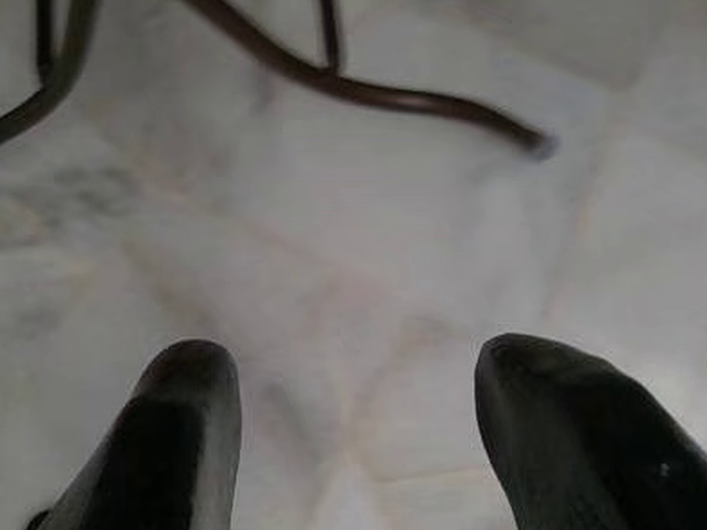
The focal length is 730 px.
Estimate the camera's range to point (546, 36). [cm] Answer: 84.6 centimetres.
For this image, determine the depth of point (688, 58). [cm] Answer: 85.3 centimetres.
Find the depth of point (367, 360). [cm] Answer: 68.5 centimetres.
Please tell me the depth of point (383, 350) as seen from the camera. [cm] Answer: 68.8 centimetres.
does point (176, 326) sit further than 100 centimetres away from the lens Answer: No.
At what distance from the camera does point (573, 316) appear in cm? Answer: 69.6 centimetres.
Need depth of point (194, 110) from the camera. [cm] Answer: 79.0 centimetres.
